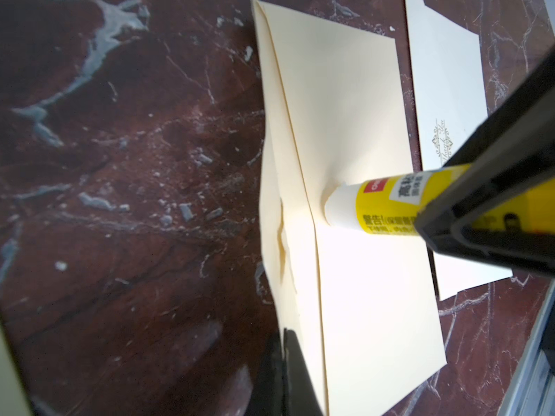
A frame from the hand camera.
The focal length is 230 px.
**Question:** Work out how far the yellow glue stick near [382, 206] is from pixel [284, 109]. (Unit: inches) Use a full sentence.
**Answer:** Measured in 3D, the distance from the yellow glue stick near [382, 206] to pixel [284, 109] is 2.7 inches.

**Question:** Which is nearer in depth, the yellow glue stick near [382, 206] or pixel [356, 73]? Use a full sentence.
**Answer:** Of the yellow glue stick near [382, 206] and pixel [356, 73], the camera is closer to the yellow glue stick near [382, 206].

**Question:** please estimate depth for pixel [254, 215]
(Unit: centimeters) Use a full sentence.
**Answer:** Pixel [254, 215] appears at a camera distance of 11.4 centimeters.

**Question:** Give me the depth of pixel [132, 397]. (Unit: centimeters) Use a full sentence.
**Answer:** From where the picture was taken, pixel [132, 397] is about 8.8 centimeters away.

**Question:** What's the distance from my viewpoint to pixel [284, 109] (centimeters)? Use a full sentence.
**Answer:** Pixel [284, 109] lies at roughly 12.6 centimeters from the camera.

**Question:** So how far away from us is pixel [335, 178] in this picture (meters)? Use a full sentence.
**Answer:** The z-distance from the camera to pixel [335, 178] is 0.136 meters.

